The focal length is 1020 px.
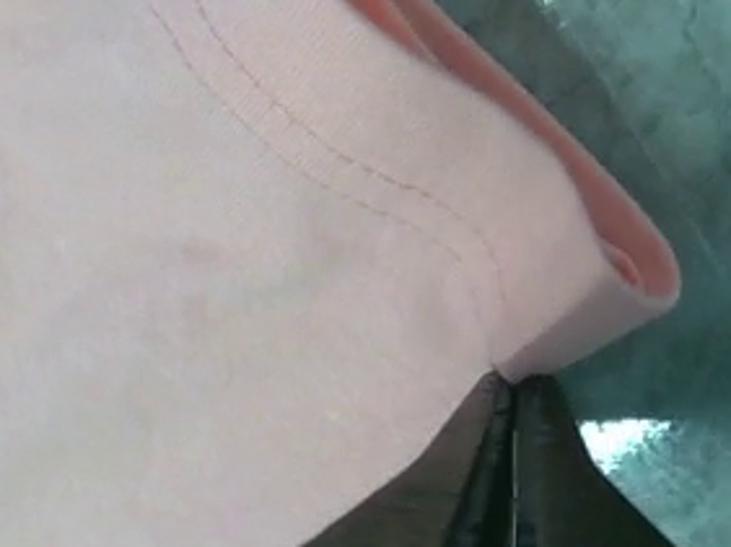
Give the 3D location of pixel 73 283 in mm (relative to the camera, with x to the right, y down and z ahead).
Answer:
(-45, 2, 172)

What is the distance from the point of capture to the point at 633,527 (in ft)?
0.286

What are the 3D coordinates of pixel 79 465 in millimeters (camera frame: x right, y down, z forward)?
(-49, 34, 191)

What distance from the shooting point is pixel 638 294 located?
0.126 metres

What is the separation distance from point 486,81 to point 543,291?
1.12 inches

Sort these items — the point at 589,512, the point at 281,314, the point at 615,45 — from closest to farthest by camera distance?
the point at 589,512, the point at 615,45, the point at 281,314

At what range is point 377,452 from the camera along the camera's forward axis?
0.162m

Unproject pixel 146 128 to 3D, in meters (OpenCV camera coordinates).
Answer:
(-0.031, -0.021, 0.154)

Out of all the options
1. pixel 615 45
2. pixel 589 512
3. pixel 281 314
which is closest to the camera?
pixel 589 512

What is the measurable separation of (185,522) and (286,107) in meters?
0.083

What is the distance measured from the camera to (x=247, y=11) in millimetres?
139

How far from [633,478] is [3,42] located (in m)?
0.112

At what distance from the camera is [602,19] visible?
4.87 inches

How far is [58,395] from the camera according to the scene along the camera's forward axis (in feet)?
0.607

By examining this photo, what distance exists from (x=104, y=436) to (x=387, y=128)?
8.3 centimetres

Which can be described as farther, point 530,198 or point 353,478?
point 353,478

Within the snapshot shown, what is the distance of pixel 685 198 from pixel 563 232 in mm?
17

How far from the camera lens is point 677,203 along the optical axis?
0.129m

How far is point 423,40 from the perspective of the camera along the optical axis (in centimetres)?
12.9

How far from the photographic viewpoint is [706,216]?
12.8cm

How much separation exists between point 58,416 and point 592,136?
0.108 meters

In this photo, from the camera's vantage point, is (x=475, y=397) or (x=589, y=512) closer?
(x=589, y=512)

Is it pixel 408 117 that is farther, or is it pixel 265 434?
pixel 265 434
